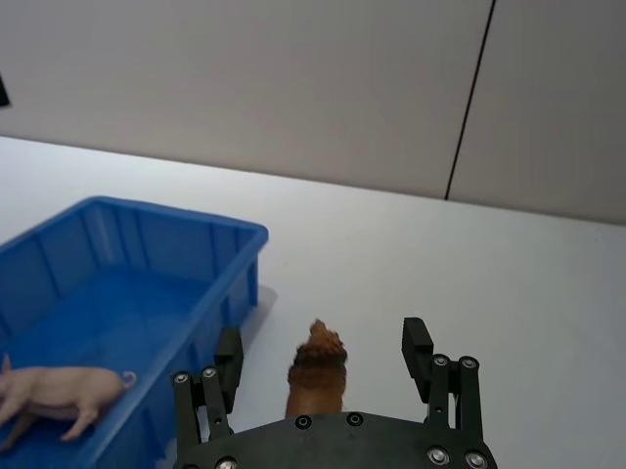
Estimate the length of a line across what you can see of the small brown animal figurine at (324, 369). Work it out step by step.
Physical size ~ 3.2 cm
Opposite edges: (290, 368), (346, 371)
Size in pixels = sqrt((346 - 290)**2 + (371 - 368)**2) = 56 px
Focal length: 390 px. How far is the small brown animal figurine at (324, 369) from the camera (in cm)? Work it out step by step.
Depth = focal length * physical size / size in pixels = 390 * 3.2 / 56 = 22.3 cm
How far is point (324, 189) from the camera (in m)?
0.55
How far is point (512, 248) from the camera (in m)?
0.44
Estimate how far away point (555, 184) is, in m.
0.50
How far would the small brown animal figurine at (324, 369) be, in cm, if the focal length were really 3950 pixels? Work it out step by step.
Depth = focal length * physical size / size in pixels = 3950 * 3.2 / 56 = 225.7 cm
